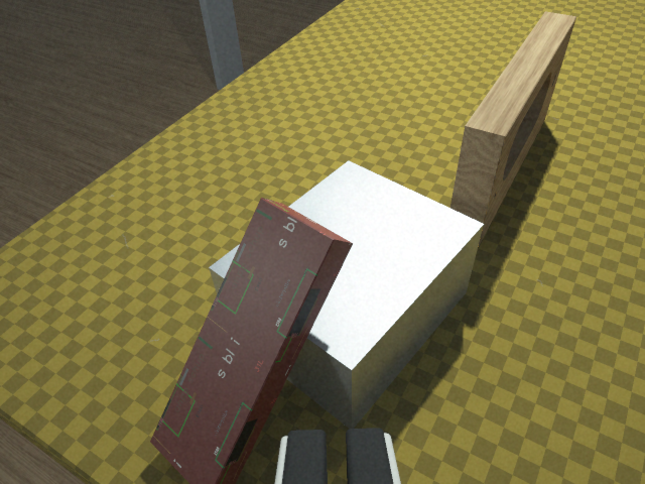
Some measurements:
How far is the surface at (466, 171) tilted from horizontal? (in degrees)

90

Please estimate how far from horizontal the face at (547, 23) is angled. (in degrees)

0

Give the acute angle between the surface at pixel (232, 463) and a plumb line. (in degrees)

1

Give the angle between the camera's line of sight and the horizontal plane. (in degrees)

45

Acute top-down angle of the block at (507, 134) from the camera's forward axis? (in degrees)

33

